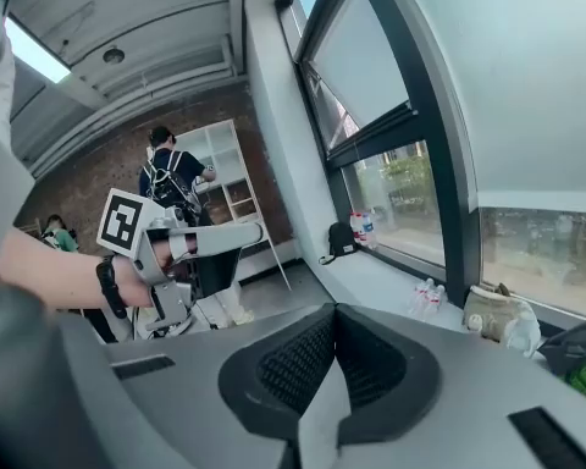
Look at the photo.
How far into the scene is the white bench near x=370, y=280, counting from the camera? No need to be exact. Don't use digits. ninety centimetres
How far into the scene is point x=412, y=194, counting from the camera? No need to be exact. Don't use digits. seventy-two centimetres
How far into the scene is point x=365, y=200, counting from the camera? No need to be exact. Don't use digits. one hundred fifteen centimetres
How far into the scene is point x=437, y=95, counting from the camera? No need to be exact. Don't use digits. thirty centimetres
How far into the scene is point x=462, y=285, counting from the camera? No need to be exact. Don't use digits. forty-four centimetres
